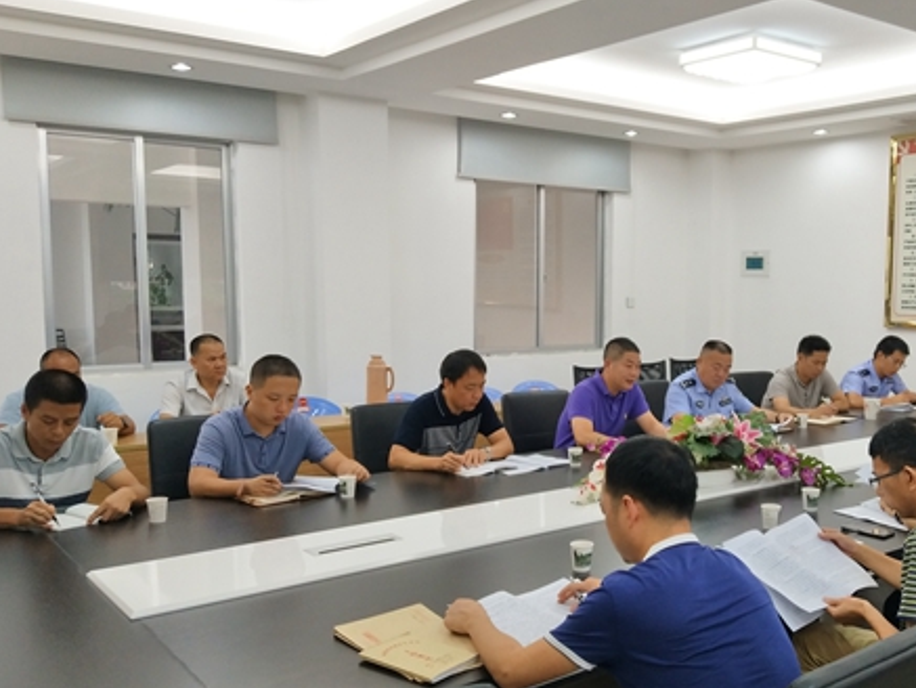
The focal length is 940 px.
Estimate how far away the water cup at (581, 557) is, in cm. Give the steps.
Opposite edges: (581, 539), (581, 580)
Actual size ≈ 11.9 cm
Apparent size = 580 - 539 = 41 px
Distance = focal length · actual size / apparent size = 940 · 11.9 / 41 = 272.8 cm
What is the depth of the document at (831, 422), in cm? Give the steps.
Opposite edges: (806, 422), (855, 420)
Actual size ≈ 29.3 cm
Apparent size = √((855 - 806)² + (422 - 420)²) = 49 px
Distance = focal length · actual size / apparent size = 940 · 29.3 / 49 = 562.1 cm
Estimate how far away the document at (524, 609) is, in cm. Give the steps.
Opposite edges: (478, 601), (566, 583)
Actual size ≈ 23.9 cm
Apparent size = √((566 - 478)² + (601 - 583)²) = 90 px
Distance = focal length · actual size / apparent size = 940 · 23.9 / 90 = 249.6 cm
